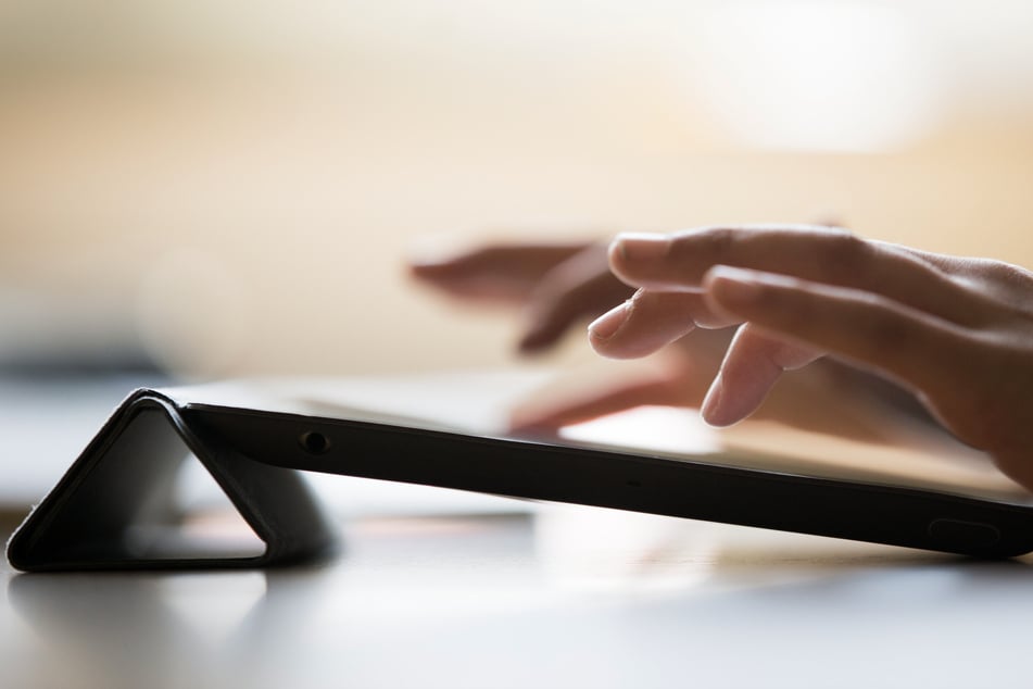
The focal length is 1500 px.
distance camera to the triangular case stand seen at [141, 501] = 34.5 cm
